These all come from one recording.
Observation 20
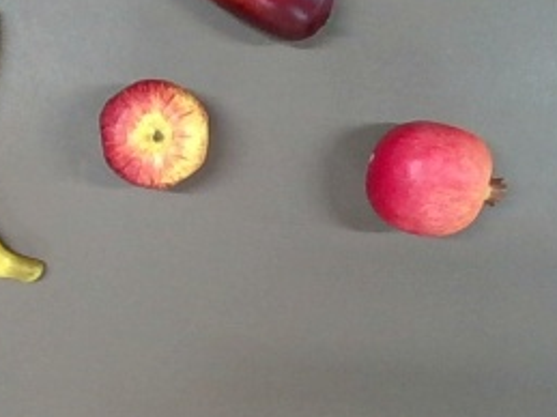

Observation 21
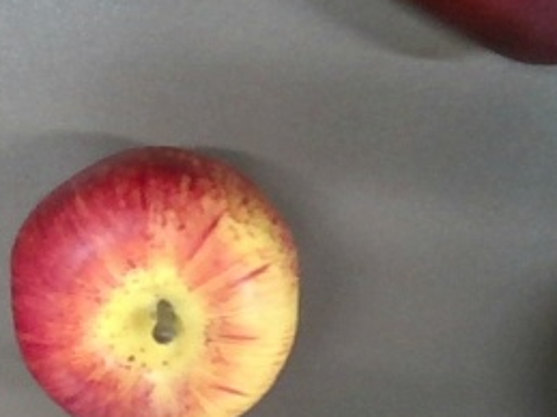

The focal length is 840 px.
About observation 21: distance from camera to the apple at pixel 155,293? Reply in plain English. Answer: Approximately 18.8 cm.
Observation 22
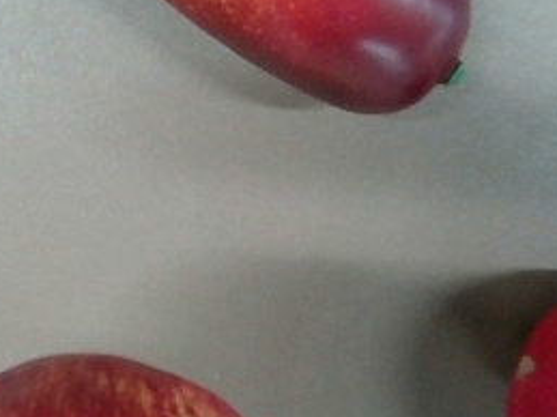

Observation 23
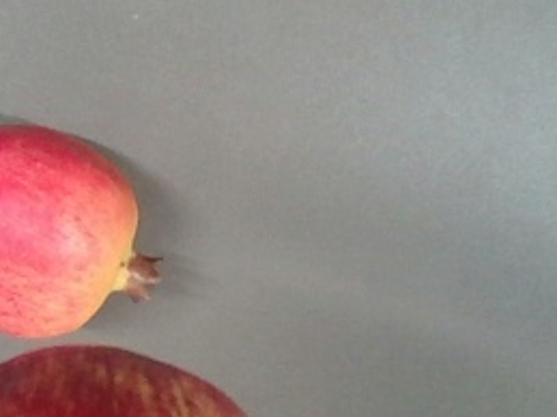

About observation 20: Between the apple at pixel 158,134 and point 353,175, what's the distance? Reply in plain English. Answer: Around 15.1 cm.
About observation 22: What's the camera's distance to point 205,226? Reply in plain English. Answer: Depth: 28.4 cm.
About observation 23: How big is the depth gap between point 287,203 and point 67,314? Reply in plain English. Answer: Point 287,203 is farther by 6.9 cm.
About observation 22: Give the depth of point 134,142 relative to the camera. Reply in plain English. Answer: About 27.6 cm from the camera.
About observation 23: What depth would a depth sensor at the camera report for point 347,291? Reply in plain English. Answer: It's roughly 35.9 cm from the lens.
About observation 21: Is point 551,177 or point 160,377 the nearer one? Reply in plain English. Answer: It's point 160,377.
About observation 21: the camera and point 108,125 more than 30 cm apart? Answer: No.
